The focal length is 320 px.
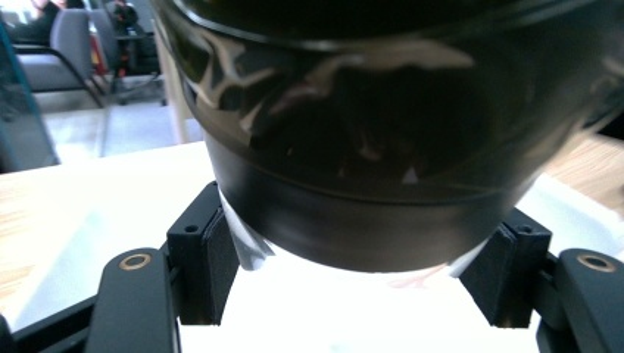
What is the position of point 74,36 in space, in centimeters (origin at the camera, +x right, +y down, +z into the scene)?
(-184.6, -109.3, 245.7)

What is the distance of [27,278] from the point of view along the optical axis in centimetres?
22.6

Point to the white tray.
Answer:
(127,239)

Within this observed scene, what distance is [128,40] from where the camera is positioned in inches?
116.38

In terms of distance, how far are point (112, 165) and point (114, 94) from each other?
3166 millimetres

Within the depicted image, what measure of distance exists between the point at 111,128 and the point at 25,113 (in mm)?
731

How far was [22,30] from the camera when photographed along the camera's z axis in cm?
225.3

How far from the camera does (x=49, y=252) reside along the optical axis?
24.9cm

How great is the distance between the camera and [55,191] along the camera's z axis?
331 mm

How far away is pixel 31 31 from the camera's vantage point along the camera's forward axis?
2300 millimetres

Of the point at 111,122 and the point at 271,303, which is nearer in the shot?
the point at 271,303

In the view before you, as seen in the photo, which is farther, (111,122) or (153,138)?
(111,122)

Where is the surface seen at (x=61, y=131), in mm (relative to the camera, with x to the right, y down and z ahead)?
(-1752, -315, 2210)

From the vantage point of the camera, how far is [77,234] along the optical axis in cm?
13.2

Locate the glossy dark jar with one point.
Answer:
(353, 147)

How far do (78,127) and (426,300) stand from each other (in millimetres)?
2756

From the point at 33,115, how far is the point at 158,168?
1774 millimetres

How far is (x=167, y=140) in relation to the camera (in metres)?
2.096

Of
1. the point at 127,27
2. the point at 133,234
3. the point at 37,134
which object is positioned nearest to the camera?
the point at 133,234
